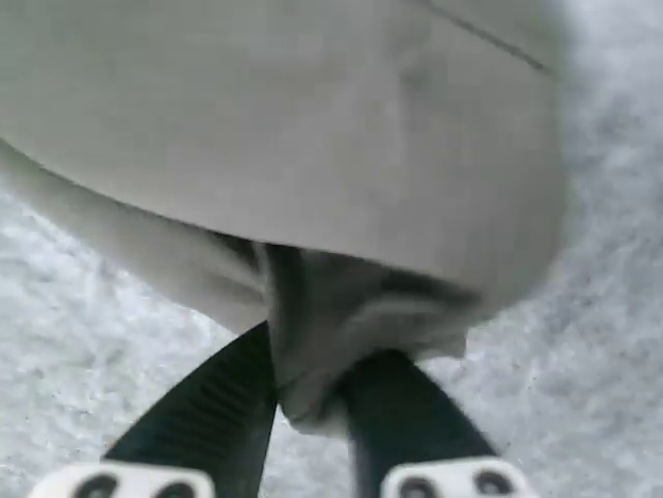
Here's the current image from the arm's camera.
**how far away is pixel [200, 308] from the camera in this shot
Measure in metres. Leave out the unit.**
0.143

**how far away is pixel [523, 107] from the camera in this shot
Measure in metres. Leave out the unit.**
0.108

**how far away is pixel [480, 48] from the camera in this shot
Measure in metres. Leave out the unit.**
0.104

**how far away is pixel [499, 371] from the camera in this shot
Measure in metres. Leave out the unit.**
0.155

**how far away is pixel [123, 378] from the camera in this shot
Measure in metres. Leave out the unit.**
0.172

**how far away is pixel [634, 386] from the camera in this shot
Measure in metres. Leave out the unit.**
0.153

